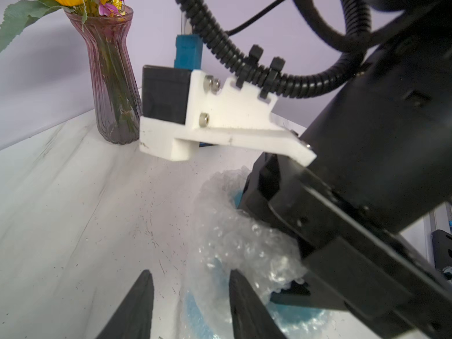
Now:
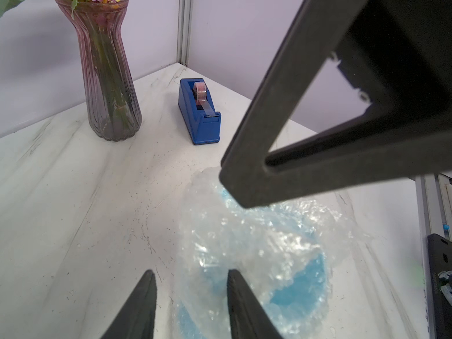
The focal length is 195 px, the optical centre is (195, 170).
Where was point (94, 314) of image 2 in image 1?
[101, 303]
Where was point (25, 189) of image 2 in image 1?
[38, 188]
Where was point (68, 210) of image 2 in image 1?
[77, 207]
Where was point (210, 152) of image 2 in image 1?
[211, 153]
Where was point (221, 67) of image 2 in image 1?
[223, 74]
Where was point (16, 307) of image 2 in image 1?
[29, 295]
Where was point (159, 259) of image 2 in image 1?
[162, 253]
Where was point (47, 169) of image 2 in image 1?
[58, 171]
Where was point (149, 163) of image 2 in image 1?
[153, 164]
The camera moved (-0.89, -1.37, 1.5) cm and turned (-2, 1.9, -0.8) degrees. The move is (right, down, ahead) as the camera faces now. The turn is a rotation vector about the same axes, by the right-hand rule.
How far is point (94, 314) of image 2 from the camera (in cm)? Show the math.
In image 1: (101, 303)
Lens distortion: small, but non-square pixels can throw off triangulation
Depth ≈ 22.4 cm
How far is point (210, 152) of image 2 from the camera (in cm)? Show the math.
In image 1: (211, 153)
Lens distortion: small
Corrected for the turn = (211, 153) rotated by (2, -1.9, 0.8) degrees = (205, 146)
Shift in y = 146 − 152 = -6 px, too small to triangulate
Depth ≈ 41.5 cm
